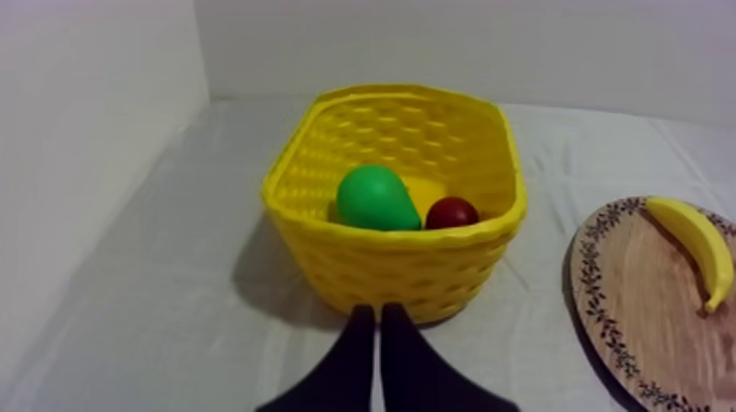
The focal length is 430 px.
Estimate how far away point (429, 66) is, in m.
0.617
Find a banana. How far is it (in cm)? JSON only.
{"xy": [694, 237], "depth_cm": 32.7}
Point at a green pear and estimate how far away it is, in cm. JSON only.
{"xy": [376, 197], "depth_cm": 33.3}
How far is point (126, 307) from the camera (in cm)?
33.3
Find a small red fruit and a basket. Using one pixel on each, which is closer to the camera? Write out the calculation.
Small red fruit: pixel (451, 214), depth ≈ 33.4 cm
Basket: pixel (400, 258), depth ≈ 24.6 cm
Comparison: 24.6 < 33.4
Closer: basket
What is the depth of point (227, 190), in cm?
46.8
